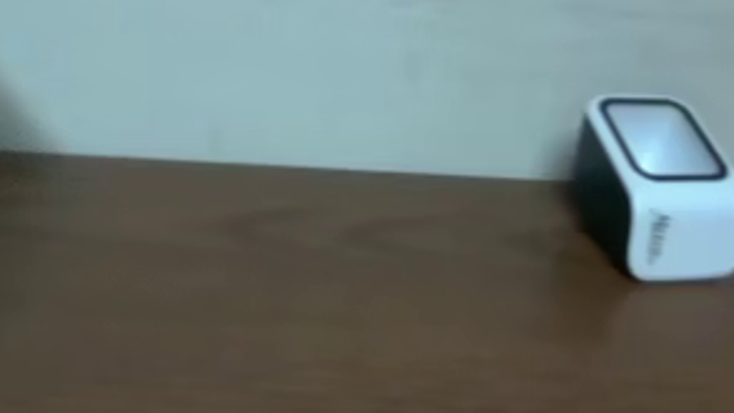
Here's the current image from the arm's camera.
The depth at the point at (244, 133) is 63.4 centimeters.
The depth at the point at (224, 63) is 60.7 centimeters.
The depth at the point at (244, 209) is 57.7 centimeters.
The depth at the point at (199, 349) is 43.4 centimeters.
The depth at the point at (584, 138) is 57.3 centimeters.
The depth at the point at (351, 379) is 42.2 centimeters.
